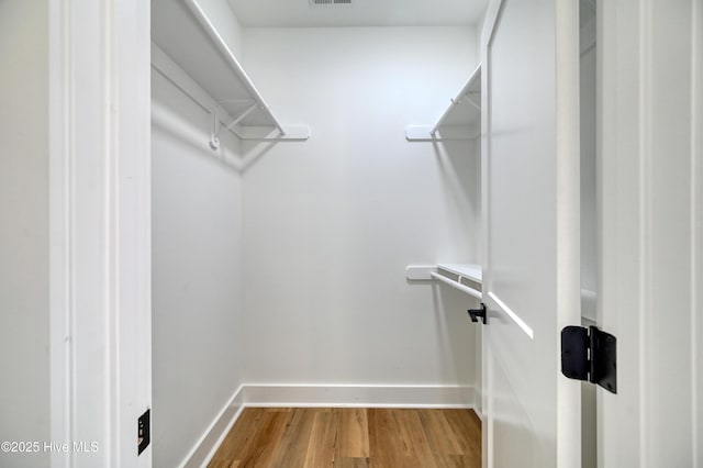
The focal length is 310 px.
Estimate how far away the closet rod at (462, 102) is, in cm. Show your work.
Edges: (479, 65), (432, 136)
True size ≈ 43.8 cm
Size in the image = √((479 - 432)² + (136 - 65)²) = 85 px
Distance from the camera = focal length × true size / size in the image = 310 × 43.8 / 85 = 159.7 cm
